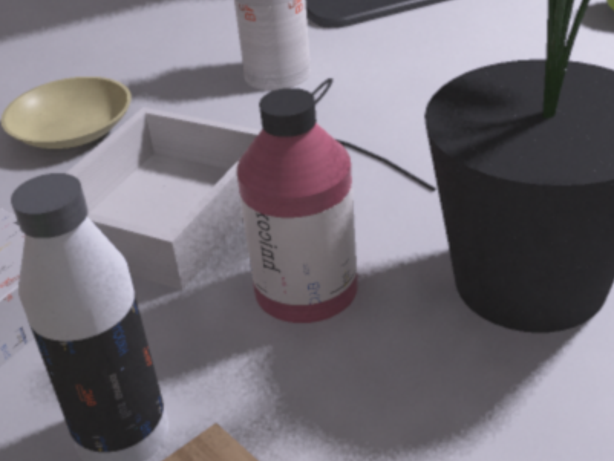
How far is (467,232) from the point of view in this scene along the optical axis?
474mm

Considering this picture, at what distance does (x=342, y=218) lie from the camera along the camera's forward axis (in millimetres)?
493

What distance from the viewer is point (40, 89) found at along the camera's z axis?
748mm

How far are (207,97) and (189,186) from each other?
0.451 feet

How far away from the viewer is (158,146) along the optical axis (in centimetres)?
67.8

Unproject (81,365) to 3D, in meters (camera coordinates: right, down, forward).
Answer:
(-0.103, 0.062, 0.402)

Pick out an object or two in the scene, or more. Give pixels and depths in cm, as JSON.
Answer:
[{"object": "bottle", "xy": [297, 212], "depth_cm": 47.5}]

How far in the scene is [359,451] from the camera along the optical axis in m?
0.45

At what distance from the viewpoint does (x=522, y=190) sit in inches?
16.82

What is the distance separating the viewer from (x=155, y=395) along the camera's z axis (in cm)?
44.5

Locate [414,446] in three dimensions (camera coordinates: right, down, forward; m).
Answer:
(0.054, 0.110, 0.448)

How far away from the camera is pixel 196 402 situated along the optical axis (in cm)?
48.3
